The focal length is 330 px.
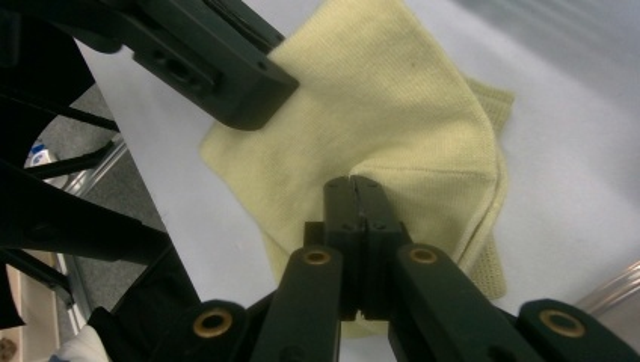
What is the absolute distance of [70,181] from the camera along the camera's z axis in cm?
124.3

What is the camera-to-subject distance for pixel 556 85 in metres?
0.11

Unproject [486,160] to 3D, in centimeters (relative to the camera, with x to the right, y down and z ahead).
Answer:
(4.2, -0.5, 8.2)

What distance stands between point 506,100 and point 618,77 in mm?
32

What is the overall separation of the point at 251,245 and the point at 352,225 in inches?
3.10

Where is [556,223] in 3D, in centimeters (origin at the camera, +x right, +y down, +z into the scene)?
(7.5, 1.4, 10.3)

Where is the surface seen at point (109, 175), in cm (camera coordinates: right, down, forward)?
(-80.4, -2.0, 125.0)

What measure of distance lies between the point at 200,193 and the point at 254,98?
89mm

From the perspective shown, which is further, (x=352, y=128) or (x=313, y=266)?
(x=352, y=128)

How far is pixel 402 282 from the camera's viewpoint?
0.209ft

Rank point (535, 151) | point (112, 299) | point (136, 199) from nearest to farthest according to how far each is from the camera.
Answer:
point (535, 151) → point (112, 299) → point (136, 199)

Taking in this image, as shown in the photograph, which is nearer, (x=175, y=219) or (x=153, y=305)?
(x=175, y=219)

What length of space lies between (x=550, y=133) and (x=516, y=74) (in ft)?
0.08

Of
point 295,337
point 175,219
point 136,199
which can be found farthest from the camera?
point 136,199

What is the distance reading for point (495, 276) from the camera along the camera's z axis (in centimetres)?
10.5

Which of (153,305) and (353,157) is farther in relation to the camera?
(153,305)

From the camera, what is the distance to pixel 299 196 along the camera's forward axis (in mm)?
104

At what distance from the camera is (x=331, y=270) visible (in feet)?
0.20

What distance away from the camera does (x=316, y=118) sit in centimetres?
10.4

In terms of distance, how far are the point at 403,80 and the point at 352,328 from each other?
82 mm

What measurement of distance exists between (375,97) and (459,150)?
3.0 cm

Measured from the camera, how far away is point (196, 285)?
14.8cm

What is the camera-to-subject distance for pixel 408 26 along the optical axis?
91 millimetres
